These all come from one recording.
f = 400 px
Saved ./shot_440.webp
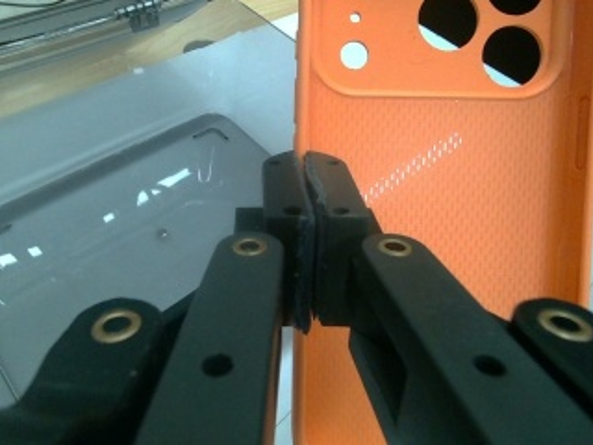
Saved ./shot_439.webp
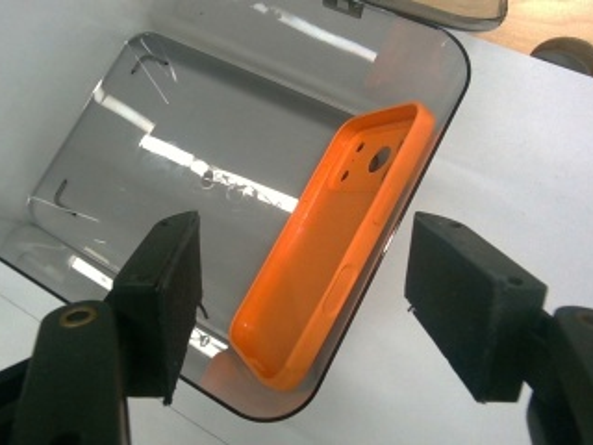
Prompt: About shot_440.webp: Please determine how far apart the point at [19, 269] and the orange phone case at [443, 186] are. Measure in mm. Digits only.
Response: 237

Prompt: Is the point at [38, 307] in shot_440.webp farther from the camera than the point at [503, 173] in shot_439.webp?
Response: no

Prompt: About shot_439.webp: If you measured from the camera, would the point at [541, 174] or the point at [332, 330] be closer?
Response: point at [332, 330]

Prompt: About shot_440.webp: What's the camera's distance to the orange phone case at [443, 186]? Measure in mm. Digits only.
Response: 148

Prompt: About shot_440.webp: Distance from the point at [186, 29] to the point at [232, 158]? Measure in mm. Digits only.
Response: 99

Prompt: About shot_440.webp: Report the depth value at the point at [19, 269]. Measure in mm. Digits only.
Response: 229

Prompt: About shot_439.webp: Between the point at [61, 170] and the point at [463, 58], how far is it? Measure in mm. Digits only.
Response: 259

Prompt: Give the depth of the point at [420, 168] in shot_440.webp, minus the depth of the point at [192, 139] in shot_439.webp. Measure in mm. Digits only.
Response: -124

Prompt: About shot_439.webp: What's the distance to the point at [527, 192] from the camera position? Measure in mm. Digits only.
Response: 251

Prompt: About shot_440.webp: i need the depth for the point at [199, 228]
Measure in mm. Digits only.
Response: 272

